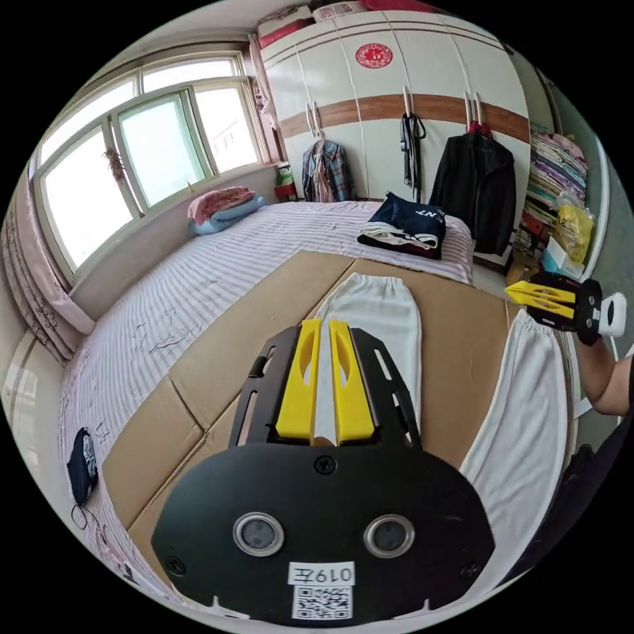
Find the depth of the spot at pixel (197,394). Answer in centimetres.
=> around 43.9 cm
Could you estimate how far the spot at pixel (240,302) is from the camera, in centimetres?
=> around 67.2 cm
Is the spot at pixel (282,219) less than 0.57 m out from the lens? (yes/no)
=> no
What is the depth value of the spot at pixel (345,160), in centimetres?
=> around 162.4 cm
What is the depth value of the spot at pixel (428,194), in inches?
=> around 58.3 in
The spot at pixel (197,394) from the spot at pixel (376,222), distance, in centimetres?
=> around 96.8 cm
